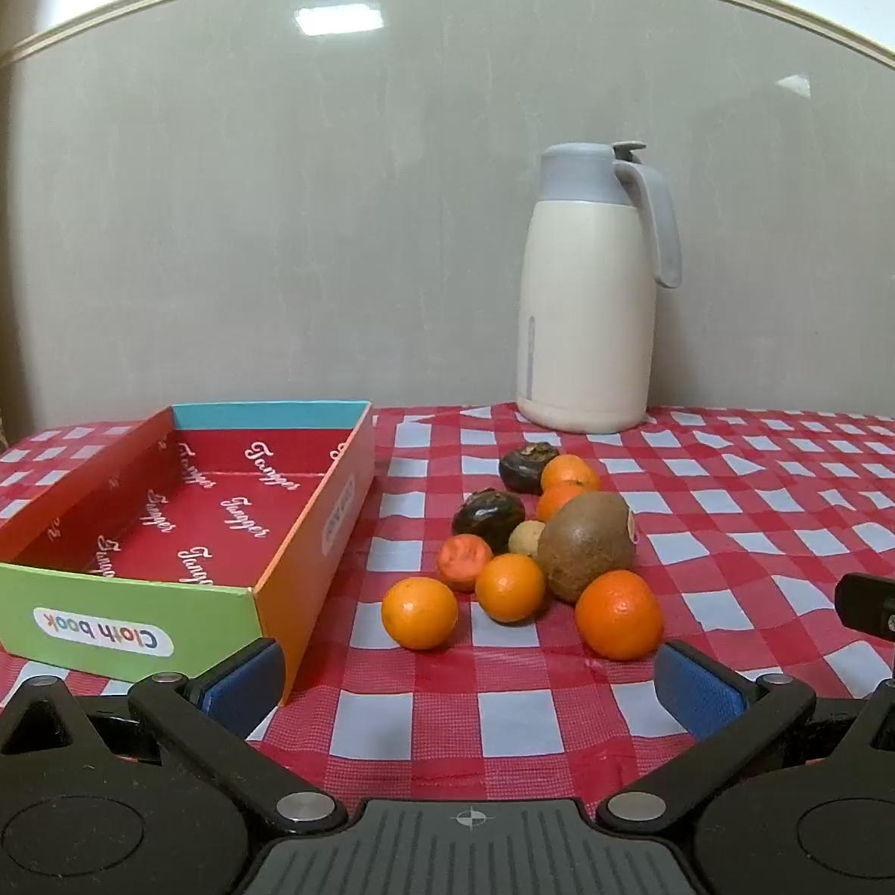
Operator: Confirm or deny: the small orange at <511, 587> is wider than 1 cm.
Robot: yes
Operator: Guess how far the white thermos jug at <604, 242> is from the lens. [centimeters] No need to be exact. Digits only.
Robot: 43
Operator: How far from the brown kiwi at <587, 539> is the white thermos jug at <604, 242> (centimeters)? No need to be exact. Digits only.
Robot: 30
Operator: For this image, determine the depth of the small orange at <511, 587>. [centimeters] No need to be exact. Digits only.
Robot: 25
